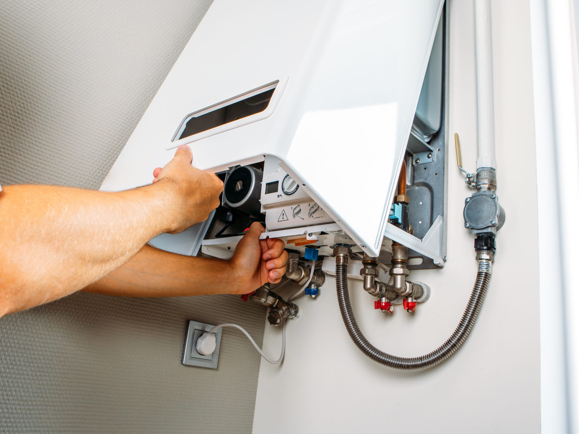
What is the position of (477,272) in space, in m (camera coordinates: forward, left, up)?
(0.84, -0.38, -0.11)

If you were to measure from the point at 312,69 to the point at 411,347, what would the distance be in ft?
2.11

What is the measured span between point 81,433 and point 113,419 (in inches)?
2.8

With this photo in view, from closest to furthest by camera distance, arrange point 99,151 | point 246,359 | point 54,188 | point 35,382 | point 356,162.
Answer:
point 54,188 → point 356,162 → point 35,382 → point 99,151 → point 246,359

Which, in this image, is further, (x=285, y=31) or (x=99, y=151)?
(x=99, y=151)

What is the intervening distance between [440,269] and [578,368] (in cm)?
30

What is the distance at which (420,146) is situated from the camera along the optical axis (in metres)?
1.01

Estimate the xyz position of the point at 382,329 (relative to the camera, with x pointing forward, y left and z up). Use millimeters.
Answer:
(986, -224, -271)

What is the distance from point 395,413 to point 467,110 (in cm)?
74

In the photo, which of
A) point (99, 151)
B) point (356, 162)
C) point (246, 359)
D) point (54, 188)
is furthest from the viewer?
point (246, 359)

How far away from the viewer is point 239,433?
1.15 meters

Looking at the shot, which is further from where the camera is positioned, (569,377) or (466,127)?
(466,127)

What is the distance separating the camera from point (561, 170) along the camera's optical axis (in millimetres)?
845

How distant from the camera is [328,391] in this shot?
105 centimetres

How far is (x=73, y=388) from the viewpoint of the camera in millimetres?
874

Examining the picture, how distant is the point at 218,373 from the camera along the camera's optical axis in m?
1.13

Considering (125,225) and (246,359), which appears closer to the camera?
(125,225)

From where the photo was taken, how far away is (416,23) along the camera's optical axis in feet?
2.99

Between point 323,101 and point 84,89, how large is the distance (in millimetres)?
673

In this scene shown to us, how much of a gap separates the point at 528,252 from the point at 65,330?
0.98 meters

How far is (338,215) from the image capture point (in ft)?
2.02

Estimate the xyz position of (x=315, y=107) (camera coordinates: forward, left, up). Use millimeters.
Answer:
(627, -39, 169)

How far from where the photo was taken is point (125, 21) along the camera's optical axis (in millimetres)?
1080
